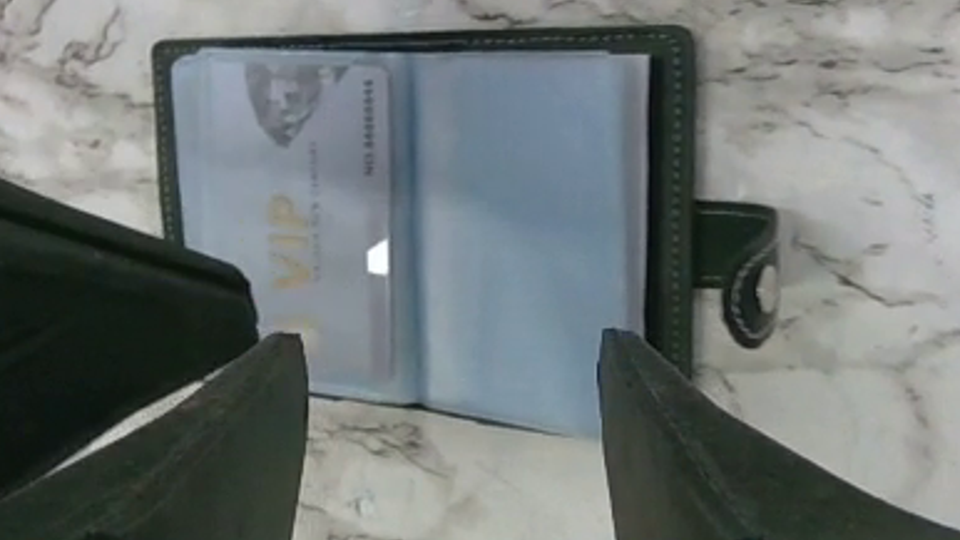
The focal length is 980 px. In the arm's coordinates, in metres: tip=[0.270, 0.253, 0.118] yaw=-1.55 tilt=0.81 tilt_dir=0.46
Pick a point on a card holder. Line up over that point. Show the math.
Card holder: at (707, 245)
Going straight down, the gripper lands at: (612, 254)
Error right in the image ≈ 0.019 m
Error up in the image ≈ 0.001 m
Image right, in the arm's axes = (cos(yaw), sin(yaw)) = (cos(-1.55), sin(-1.55)) = (0.021, -1.000)
Image up, in the arm's axes = (-sin(yaw), cos(yaw)) = (1.000, 0.021)
Move = error right × image right + error up × image up = 0.019 × (0.021, -1.000) + 0.001 × (1.000, 0.021) = (0.001, -0.019) m
Target = tip + move = (0.270, 0.253) + (0.001, -0.019) = (0.271, 0.234) m
Length of the move = √(0.001² + (-0.019)²) = 0.019 m
Lined up before the move (within 0.02 m)? 0.019 < 0.02, so yes
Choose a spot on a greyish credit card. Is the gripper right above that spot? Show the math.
Greyish credit card: at (279, 133)
Going straight down, the gripper lands at: (612, 254)
Error right in the image ≈ -0.094 m
Error up in the image ≈ 0.026 m
Image right, in the arm's axes = (cos(yaw), sin(yaw)) = (cos(-1.55), sin(-1.55)) = (0.021, -1.000)
Image up, in the arm's axes = (-sin(yaw), cos(yaw)) = (1.000, 0.021)
Move = error right × image right + error up × image up = -0.094 × (0.021, -1.000) + 0.026 × (1.000, 0.021) = (0.024, 0.095) m
Target = tip + move = (0.270, 0.253) + (0.024, 0.095) = (0.294, 0.348) m
Length of the move = √(0.024² + 0.095²) = 0.098 m
Lined up (within 0.02 m)? 0.098 ≥ 0.02, so no
